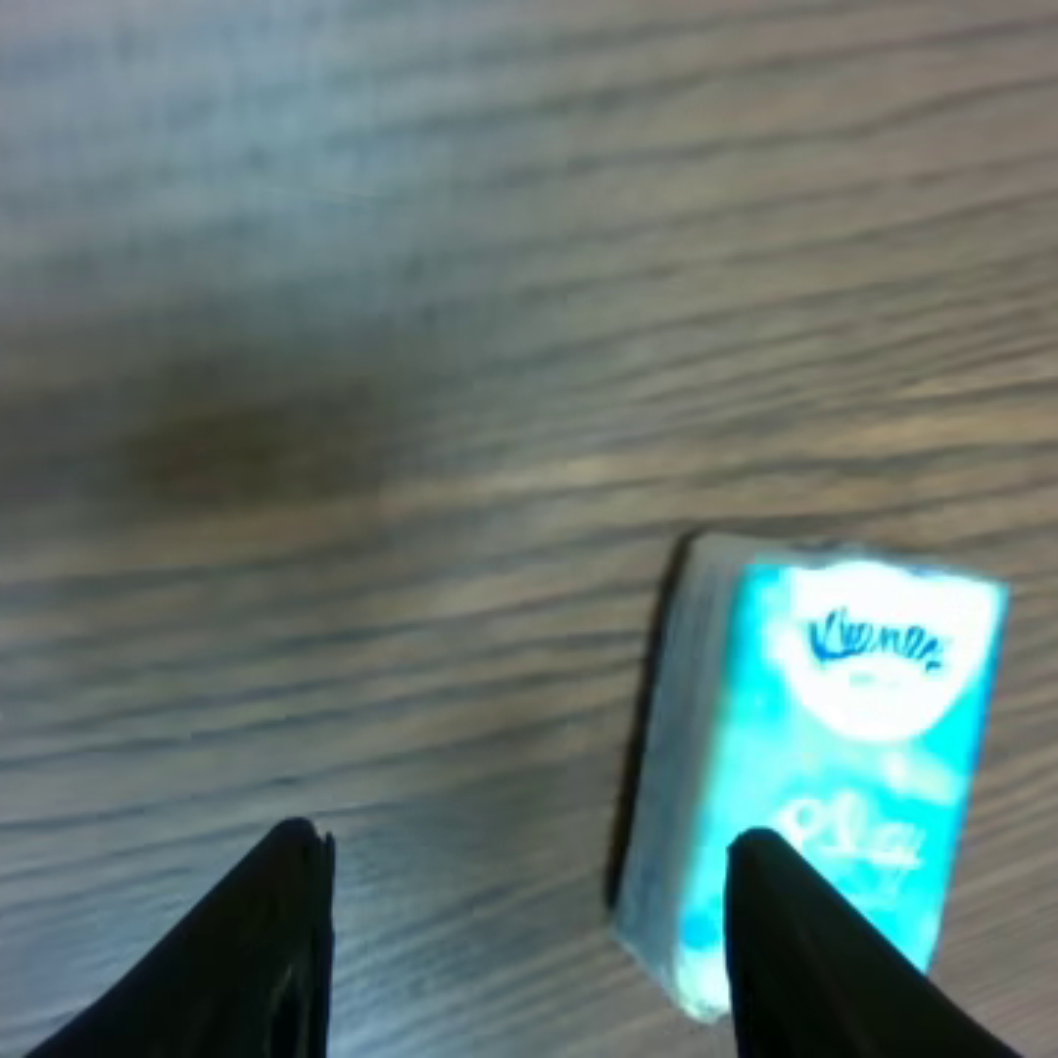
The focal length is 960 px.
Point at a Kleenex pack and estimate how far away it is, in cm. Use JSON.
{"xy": [824, 645], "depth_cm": 14.4}
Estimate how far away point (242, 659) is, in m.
0.146
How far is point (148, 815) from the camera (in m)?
0.145
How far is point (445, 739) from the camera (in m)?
0.158
